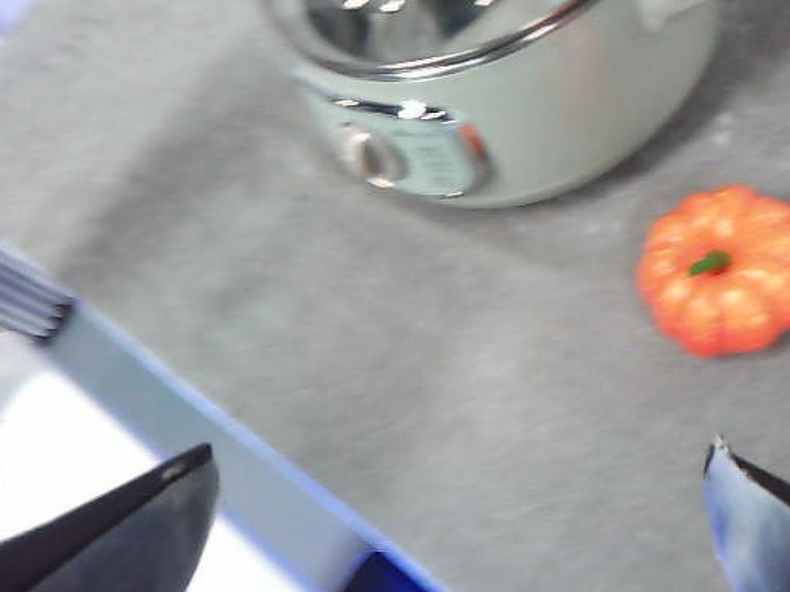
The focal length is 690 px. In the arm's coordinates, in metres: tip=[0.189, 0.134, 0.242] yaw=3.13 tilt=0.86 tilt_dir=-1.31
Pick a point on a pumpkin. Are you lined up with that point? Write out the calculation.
Pumpkin: pixel (728, 269)
Where the gripper would land if lowered vertically: (604, 586)
Error right in the image ≈ 0.073 m
Error up in the image ≈ 0.131 m
Image right, in the arm's axes = (cos(yaw), sin(yaw)) = (cos(3.13), sin(3.13)) = (-1.000, 0.012)
Image up, in the arm's axes = (-sin(yaw), cos(yaw)) = (-0.012, -1.000)
Move = error right · image right + error up · image up = 0.073 · (-1.000, 0.012) + 0.131 · (-0.012, -1.000) = (-0.075, -0.130) m
Target = tip + move = (0.189, 0.134) + (-0.075, -0.130) = (0.114, 0.004) m
Length of the move = √((-0.075)² + (-0.130)²) = 0.150 m
Lined up (within 0.02 m)? 0.150 ≥ 0.02, so no
